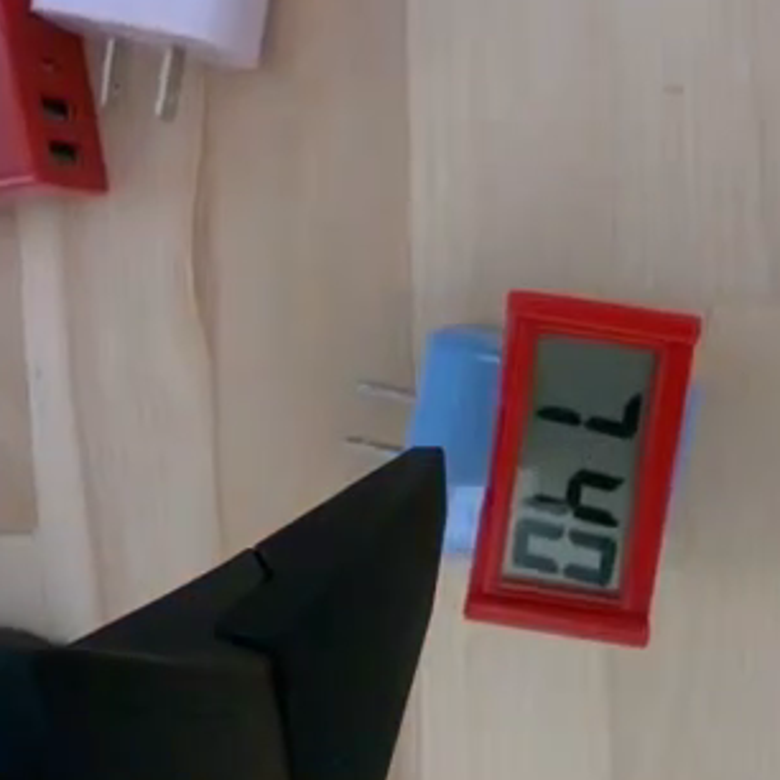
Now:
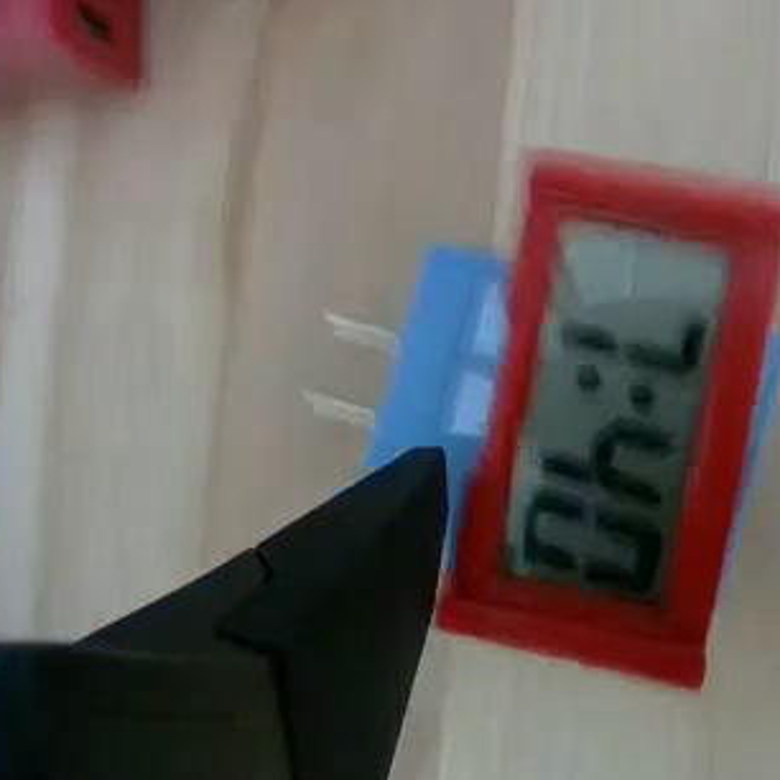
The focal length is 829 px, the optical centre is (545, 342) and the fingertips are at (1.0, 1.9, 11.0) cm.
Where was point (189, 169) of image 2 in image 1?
[159, 249]
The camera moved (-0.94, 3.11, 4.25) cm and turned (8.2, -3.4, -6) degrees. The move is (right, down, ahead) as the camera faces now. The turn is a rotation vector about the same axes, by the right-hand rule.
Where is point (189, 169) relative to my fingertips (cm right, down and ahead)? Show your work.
Same point in image 1: (159, 249)
Lens distortion: small
With the camera's turn undone = (159, 249) rotated by (-8.2, 3.4, 6) degrees = (226, 333)
Shift in y = 333 - 169 = 164 px
Pixels from centre = 333 - 342 = -9 px
Depth = (focal length * move down - pixels from centre * move ahead) / shift = (829 * 3.11 - (-9) * 4.25) / 164 = (2578.19 - (-38.25)) / 164 = 2616.44 / 164 = 16.0 cm
Right of the camera = (x - centre x) * depth / focal length = (189 - 545) * 16.0 / 829 = -6.9 cm
Down from the camera = (y - centre y) * depth / focal length = (169 - 342) * 16.0 / 829 = -3.3 cm
From the fingertips = (right, down, depth) - fingertips = (-6.9, -3.3, 16.0) - (1.0, 1.9, 11.0) = (-7.9, -5.2, 5.0) cm
Between the fingers? no
